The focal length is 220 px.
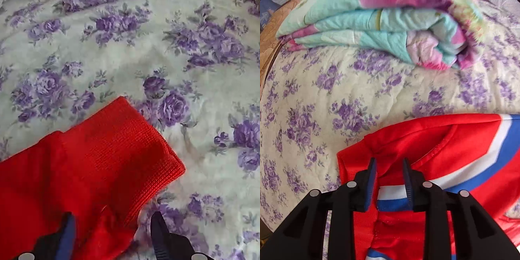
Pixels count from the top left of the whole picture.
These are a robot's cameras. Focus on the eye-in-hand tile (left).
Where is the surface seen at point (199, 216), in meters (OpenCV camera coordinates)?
(0.043, 0.050, 0.118)

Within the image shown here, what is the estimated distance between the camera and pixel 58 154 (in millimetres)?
132

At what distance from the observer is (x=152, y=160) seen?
4.56 inches

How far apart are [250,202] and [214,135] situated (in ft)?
0.158

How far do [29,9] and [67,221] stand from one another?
24.8cm

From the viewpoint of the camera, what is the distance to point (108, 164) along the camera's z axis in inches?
4.98

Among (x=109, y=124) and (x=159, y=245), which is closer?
(x=159, y=245)

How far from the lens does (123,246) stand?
0.385ft

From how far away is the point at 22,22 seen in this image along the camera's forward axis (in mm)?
219

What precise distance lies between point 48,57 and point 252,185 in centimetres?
20.9

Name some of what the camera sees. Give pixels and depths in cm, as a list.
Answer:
- ribbed red leg cuff (123, 152): 12.6 cm
- bedspread (254, 169): 12.1 cm

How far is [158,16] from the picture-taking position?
0.601ft

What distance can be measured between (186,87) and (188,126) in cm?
3.1

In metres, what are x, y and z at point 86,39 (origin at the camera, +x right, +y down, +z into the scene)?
(-0.040, -0.088, 0.194)

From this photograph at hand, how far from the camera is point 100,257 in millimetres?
111

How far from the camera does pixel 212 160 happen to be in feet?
0.425

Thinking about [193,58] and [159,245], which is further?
[193,58]

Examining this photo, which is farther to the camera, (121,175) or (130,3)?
(130,3)
